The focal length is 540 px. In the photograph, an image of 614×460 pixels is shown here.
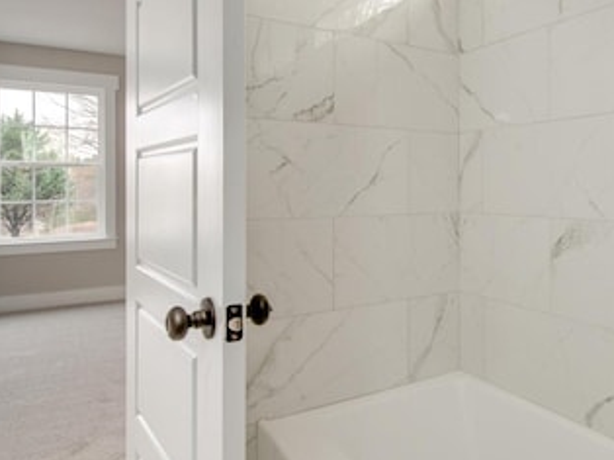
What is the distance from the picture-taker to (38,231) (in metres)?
5.90

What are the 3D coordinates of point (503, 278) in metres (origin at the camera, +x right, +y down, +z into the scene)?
(0.72, 0.18, 1.87)

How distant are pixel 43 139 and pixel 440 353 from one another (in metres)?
5.01

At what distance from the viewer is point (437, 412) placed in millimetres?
1960

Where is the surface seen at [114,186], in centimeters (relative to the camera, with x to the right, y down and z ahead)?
(-194, -48, 606)

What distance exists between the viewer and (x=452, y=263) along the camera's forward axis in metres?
2.07

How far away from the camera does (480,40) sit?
1.90 metres

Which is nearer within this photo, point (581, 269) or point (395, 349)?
point (581, 269)

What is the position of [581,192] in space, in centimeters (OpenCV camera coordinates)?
(86, -11, 154)

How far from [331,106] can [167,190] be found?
0.73 meters

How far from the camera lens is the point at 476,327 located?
202cm

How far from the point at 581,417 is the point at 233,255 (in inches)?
50.7

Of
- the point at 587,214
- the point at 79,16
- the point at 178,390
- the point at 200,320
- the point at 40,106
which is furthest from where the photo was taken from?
the point at 40,106

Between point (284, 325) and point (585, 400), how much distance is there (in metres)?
0.97

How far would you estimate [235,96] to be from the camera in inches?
36.7

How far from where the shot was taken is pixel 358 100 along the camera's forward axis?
184 cm

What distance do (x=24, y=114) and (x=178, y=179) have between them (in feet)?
17.2

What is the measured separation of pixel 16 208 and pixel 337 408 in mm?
4945

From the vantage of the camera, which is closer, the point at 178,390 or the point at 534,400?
the point at 178,390

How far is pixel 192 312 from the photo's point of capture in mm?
1092

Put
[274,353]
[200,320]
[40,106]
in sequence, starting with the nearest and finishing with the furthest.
[200,320]
[274,353]
[40,106]

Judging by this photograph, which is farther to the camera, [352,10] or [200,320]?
[352,10]

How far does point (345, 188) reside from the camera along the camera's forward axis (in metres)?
1.84
